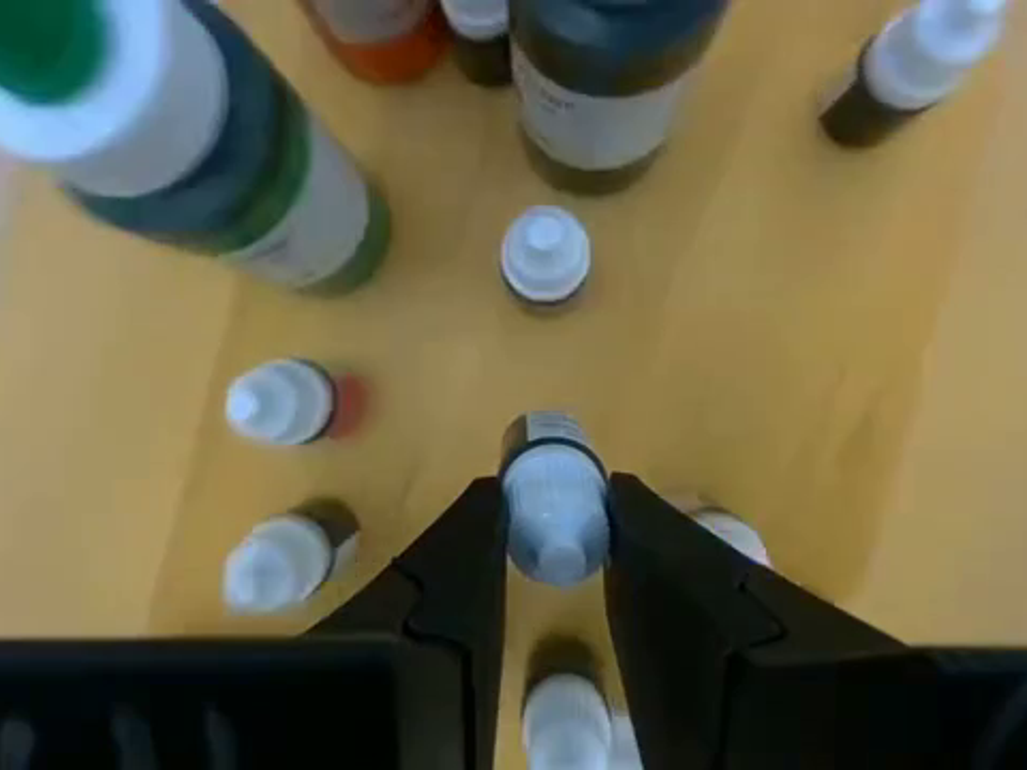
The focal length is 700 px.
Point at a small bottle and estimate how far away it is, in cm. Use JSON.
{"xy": [550, 467], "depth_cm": 10.0}
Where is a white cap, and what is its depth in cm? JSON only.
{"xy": [546, 249], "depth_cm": 12.4}
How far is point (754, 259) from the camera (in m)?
0.162
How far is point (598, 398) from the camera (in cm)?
16.5
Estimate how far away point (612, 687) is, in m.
0.165
